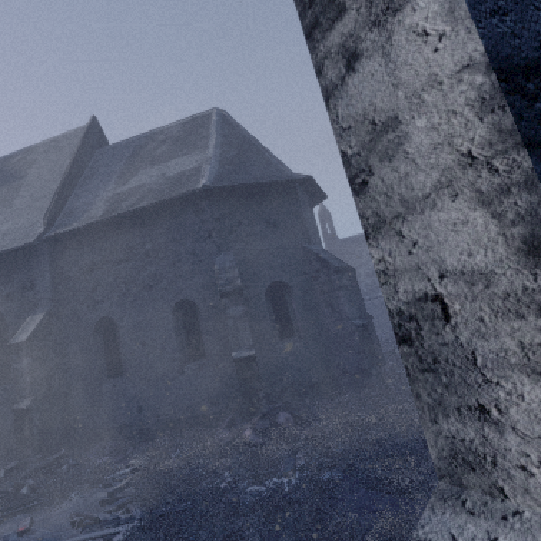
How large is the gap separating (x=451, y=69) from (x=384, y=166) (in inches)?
13.3

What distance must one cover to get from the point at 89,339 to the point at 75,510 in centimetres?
609

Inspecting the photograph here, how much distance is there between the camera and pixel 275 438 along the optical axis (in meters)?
10.7

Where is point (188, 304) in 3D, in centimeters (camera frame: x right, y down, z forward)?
(-263, 96, 1465)

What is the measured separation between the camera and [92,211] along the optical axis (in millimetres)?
15747

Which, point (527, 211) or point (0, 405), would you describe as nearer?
point (527, 211)

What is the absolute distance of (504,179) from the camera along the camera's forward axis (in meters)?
1.00

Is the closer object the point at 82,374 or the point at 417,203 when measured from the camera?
the point at 417,203

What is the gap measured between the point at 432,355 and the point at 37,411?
1511 cm

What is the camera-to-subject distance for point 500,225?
104cm

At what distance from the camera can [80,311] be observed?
15389 millimetres

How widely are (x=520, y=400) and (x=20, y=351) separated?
1546 centimetres

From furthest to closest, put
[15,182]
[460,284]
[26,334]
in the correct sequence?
[15,182], [26,334], [460,284]

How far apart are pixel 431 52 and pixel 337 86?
418 millimetres

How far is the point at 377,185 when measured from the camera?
137 centimetres

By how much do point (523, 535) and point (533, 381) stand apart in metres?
0.34

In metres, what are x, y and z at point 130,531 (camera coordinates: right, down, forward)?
(-2.17, 3.94, 7.59)

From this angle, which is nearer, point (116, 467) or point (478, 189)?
point (478, 189)

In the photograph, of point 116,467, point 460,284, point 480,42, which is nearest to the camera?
point 480,42

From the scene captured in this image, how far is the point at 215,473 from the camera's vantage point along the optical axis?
30.8 feet

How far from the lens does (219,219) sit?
14456mm

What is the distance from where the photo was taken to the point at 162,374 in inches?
573

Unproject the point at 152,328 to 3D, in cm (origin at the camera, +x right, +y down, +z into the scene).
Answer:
(-375, 172, 1470)
